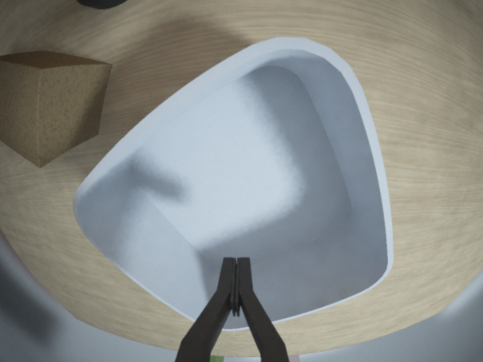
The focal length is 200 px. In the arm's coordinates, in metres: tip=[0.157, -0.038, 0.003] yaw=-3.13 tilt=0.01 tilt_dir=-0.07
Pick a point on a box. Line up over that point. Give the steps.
Box: pixel (57, 106)
Going straight down, the gripper lands at: (241, 213)
Gap right in the image ≈ -0.122 m
Gap up in the image ≈ 0.126 m
Image right, in the arm's axes = (cos(yaw), sin(yaw)) = (cos(-3.13), sin(-3.13)) = (-1.000, -0.012)
Image up, in the arm's axes = (-sin(yaw), cos(yaw)) = (0.012, -1.000)
Move = gap right · image right + gap up · image up = -0.122 · (-1.000, -0.012) + 0.126 · (0.012, -1.000) = (0.124, -0.125) m
Target = tip + move = (0.157, -0.038) + (0.124, -0.125) = (0.281, -0.163) m
Distance to move = √(0.124² + (-0.125)²) = 0.176 m
Already lined up (within 0.02 m)? 0.176 ≥ 0.02, so no
